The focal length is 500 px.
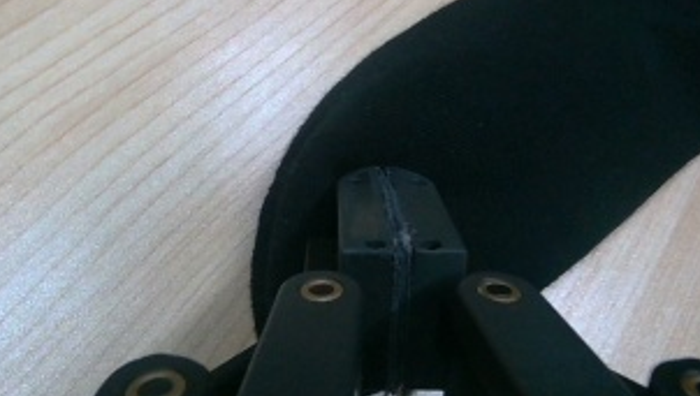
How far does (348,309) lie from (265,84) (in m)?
0.078

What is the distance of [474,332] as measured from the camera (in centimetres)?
6.6

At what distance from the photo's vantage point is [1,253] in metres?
0.097

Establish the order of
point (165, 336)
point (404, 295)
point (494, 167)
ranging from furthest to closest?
point (494, 167), point (165, 336), point (404, 295)

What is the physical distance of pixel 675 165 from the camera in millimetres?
141

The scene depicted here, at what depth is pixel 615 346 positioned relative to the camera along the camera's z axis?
11.7 cm

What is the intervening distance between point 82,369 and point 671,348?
0.129 meters

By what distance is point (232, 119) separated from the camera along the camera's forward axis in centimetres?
12.1

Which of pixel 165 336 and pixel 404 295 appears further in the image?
pixel 165 336

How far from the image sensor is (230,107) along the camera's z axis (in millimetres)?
123

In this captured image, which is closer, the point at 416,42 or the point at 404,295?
the point at 404,295

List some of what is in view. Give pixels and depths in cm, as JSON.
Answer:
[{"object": "sock", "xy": [538, 114], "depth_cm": 13.5}]

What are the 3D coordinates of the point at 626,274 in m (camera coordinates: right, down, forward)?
(0.068, 0.019, 0.126)

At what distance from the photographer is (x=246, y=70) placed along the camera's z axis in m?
0.128

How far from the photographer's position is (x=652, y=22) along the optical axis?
0.162 meters

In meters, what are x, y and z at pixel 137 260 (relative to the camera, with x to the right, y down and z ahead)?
(-0.044, 0.013, 0.103)

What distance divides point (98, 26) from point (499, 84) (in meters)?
0.105

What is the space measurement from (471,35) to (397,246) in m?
0.090
